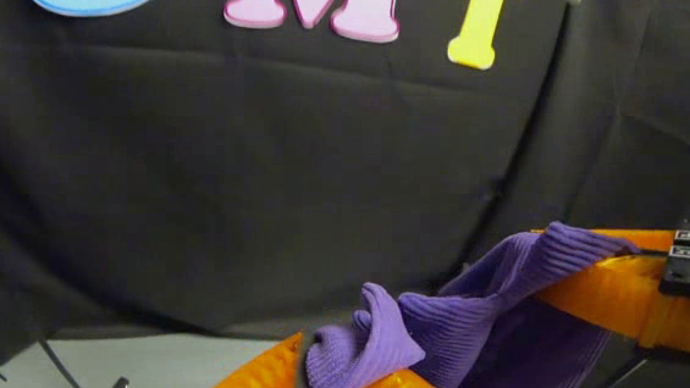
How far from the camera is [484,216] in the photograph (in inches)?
43.27

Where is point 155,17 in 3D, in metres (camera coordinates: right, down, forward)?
(-0.312, -0.324, 0.526)

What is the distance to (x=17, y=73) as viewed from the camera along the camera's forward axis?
19.04 inches

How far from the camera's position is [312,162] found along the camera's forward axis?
784 millimetres

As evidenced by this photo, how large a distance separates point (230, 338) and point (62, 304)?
47.8cm

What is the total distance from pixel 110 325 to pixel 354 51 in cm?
99.8

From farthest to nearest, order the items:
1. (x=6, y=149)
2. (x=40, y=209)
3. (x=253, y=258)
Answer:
(x=253, y=258) > (x=40, y=209) > (x=6, y=149)

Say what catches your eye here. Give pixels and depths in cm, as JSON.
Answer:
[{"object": "purple garment", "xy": [481, 316], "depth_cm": 13.2}]

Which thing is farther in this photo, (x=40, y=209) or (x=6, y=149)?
(x=40, y=209)

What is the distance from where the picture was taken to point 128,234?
74.1 cm

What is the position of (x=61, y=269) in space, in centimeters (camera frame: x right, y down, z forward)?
(-65.9, 22.7, 73.3)

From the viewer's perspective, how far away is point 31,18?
0.438m

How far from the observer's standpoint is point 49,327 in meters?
0.781

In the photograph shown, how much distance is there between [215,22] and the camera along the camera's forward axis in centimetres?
56.3

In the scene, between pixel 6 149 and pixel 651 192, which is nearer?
pixel 6 149

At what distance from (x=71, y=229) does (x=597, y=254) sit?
2.901 ft

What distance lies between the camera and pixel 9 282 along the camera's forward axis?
665 millimetres

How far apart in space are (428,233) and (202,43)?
77.3cm
